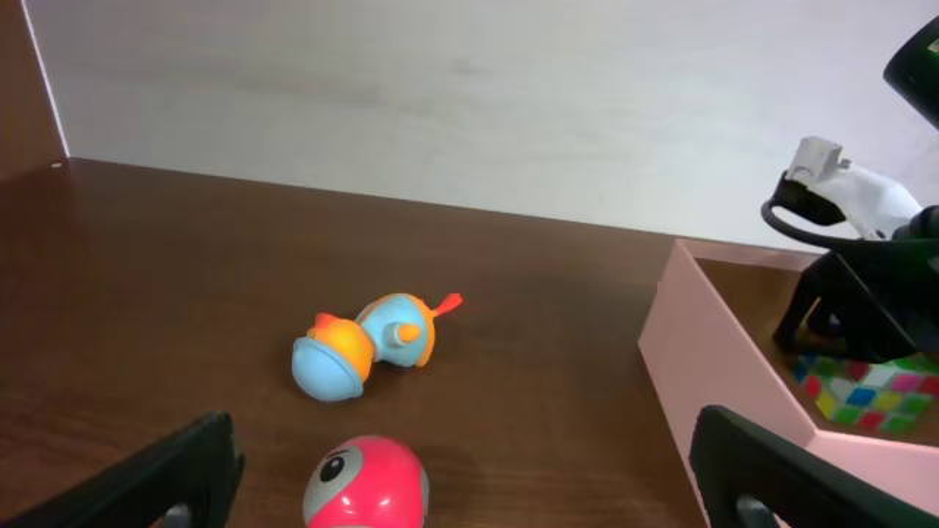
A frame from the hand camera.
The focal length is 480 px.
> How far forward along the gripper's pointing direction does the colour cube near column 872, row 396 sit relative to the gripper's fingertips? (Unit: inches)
6.4 inches
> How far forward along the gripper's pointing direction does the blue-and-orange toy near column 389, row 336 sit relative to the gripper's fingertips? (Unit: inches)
8.0 inches
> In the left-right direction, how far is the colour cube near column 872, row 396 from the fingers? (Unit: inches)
Right by 10.1 inches
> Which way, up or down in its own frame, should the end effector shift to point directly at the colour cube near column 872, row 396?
Down
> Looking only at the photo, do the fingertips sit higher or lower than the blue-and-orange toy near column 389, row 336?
Lower
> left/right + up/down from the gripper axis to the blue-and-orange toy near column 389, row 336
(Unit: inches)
Left by 2.2 inches; down by 4.6 inches
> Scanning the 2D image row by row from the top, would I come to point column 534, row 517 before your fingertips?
No
